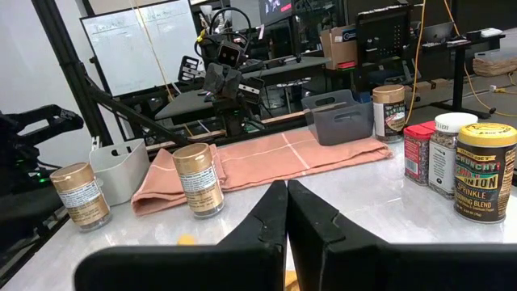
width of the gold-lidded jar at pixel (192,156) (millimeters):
55
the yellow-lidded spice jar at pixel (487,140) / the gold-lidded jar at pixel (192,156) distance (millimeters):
357
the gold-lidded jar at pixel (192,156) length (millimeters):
119
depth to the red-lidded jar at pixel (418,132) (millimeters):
376
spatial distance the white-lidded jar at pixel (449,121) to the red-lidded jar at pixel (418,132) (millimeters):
48
